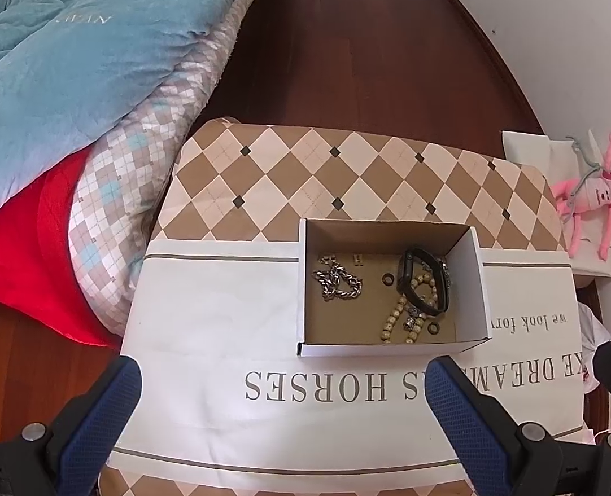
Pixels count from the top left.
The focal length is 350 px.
| true distance the surface at <500, 156> to the surface at <189, 356> (cm) | 123.9 |
| the surface at <497, 468> to the surface at <350, 92> dist (cm) | 131.1 |
| distance from camera to the surface at <414, 151> (cm) | 47.0 |
| depth of the surface at <189, 356> (cm) | 33.7 |
| farther from viewpoint the surface at <497, 468> vs the surface at <389, 91> | surface at <389, 91> |
